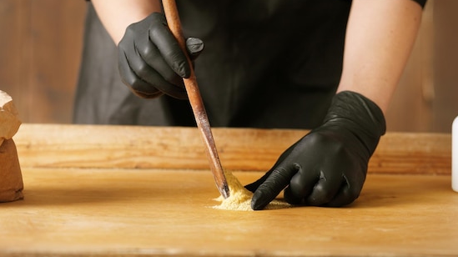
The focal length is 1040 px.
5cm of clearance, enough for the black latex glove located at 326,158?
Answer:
Nope.
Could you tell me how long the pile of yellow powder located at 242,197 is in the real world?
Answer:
7.5cm.
